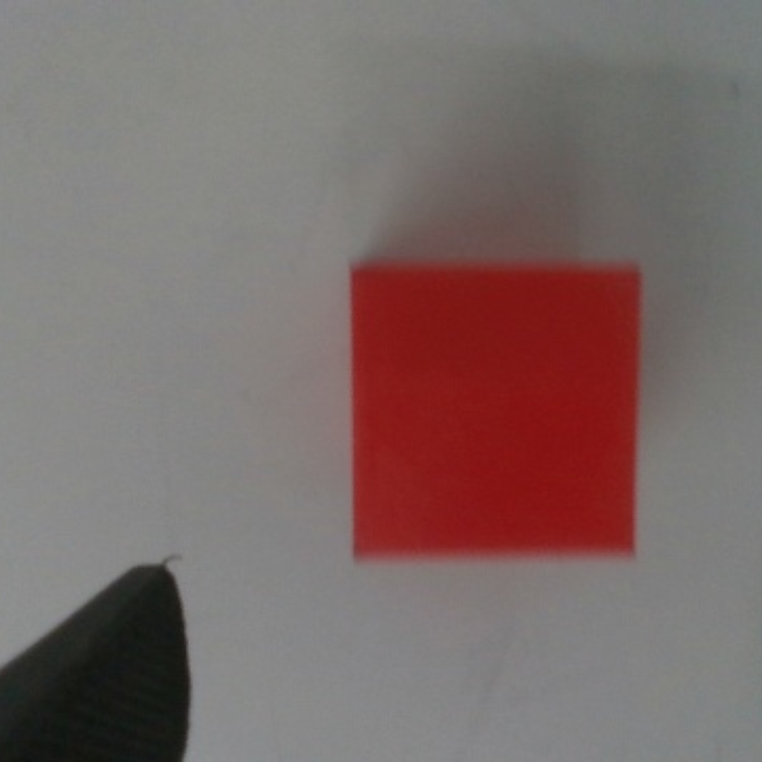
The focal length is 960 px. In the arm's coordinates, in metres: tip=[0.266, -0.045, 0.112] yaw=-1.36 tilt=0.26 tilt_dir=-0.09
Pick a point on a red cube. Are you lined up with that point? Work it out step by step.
Red cube: at (496, 409)
Going straight down, the gripper lands at: (455, 518)
Error right in the picture ≈ 0.008 m
Error up in the picture ≈ 0.019 m
Picture right, in the arm's axes = (cos(yaw), sin(yaw)) = (cos(-1.36), sin(-1.36)) = (0.209, -0.978)
Picture up, in the arm's axes = (-sin(yaw), cos(yaw)) = (0.978, 0.209)
Move = error right × picture right + error up × picture up = 0.008 × (0.209, -0.978) + 0.019 × (0.978, 0.209) = (0.020, -0.004) m
New position = tip + move = (0.266, -0.045) + (0.020, -0.004) = (0.286, -0.049) m
Length of the move = √(0.020² + (-0.004)²) = 0.02040 m
Lined up (within 0.02 m)? 0.02040 ≥ 0.02, so no
